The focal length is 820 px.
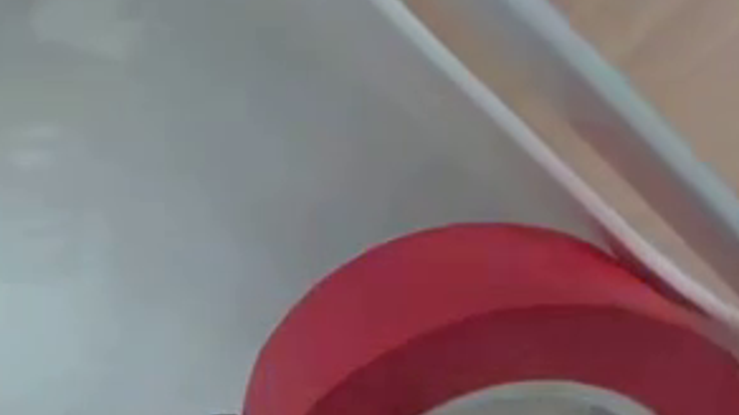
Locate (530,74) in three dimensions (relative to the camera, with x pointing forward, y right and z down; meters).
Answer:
(0.143, 0.025, -0.021)

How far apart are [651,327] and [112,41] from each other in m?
0.09

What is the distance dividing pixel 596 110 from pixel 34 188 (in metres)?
0.09

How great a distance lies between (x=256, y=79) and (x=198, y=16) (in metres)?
0.01

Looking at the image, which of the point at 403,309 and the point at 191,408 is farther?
the point at 191,408

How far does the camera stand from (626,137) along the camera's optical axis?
14.6 cm

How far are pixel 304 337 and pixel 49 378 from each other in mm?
71

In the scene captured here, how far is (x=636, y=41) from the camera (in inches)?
5.71

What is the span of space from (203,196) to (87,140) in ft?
0.07

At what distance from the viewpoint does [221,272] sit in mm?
144

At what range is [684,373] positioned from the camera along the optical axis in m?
0.10

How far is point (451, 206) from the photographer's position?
0.15 m

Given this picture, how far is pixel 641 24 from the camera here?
0.14 meters

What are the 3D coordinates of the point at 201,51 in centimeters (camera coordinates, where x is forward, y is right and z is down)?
(13.3, -2.7, -2.5)

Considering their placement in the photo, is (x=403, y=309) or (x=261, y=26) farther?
(x=261, y=26)

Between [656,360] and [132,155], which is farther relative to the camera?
[132,155]

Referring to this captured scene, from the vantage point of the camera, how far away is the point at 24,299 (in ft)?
0.46

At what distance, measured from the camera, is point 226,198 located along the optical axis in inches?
5.52

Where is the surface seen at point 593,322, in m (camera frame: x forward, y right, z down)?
(0.095, 0.024, 0.013)

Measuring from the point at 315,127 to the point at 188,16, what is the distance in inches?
1.08

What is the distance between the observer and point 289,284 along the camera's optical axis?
146mm
